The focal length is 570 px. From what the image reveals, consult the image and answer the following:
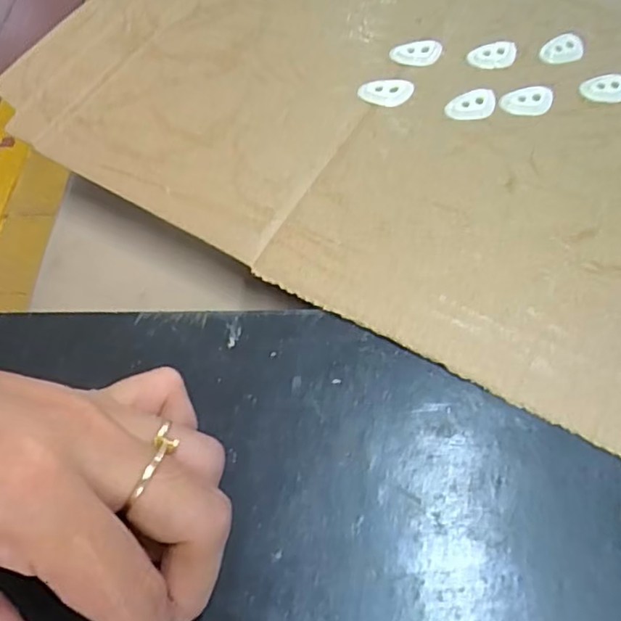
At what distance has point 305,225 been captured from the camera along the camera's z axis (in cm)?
23.7

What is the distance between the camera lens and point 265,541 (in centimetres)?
18.1

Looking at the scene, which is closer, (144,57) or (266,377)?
(266,377)

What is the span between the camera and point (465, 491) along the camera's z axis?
18.9 centimetres

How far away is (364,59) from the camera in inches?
11.17

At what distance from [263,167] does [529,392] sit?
141 millimetres

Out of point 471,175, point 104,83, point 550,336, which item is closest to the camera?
point 550,336

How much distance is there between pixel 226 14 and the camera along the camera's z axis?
11.53 inches

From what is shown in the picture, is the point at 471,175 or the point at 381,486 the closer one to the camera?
the point at 381,486

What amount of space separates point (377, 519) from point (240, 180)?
0.148 metres

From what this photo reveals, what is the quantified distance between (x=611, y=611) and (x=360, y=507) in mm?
79

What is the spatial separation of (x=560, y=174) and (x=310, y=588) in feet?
0.633

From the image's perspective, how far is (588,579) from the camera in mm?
174

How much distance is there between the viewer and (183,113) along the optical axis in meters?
0.260

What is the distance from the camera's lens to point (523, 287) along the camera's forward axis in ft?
0.727

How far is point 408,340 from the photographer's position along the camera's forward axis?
0.212 meters

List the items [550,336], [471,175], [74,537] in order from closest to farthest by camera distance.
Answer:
[74,537] → [550,336] → [471,175]

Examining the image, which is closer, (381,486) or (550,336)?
(381,486)

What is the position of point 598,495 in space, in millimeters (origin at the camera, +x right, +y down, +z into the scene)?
(94, 60, 186)

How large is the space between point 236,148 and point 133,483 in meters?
0.156

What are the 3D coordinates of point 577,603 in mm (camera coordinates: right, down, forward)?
(80, 88, 171)

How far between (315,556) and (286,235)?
122 mm

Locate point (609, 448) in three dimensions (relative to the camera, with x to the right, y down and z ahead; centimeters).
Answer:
(10.1, 4.7, 19.3)
